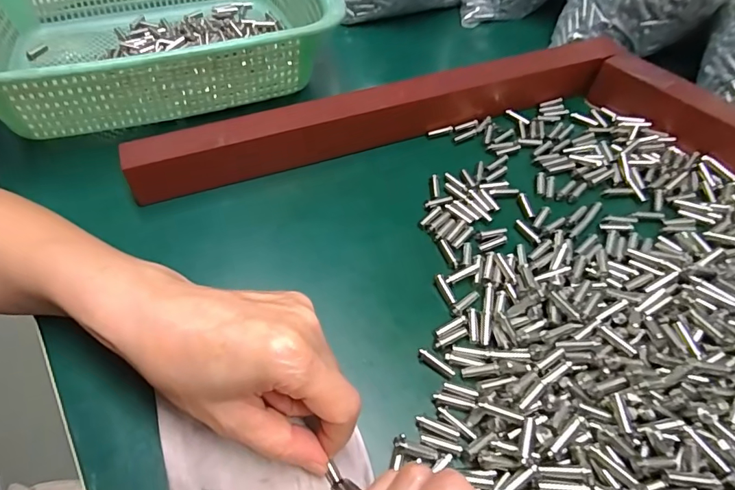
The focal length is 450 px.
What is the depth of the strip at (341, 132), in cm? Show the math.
Edges: (124, 177), (625, 51)
Physical span ≈ 39.2 cm
Apparent span = √((625 − 124)² + (177 − 51)²) = 517 px
Depth = focal length × physical span / apparent span = 450 × 39.2 / 517 = 34.1 cm
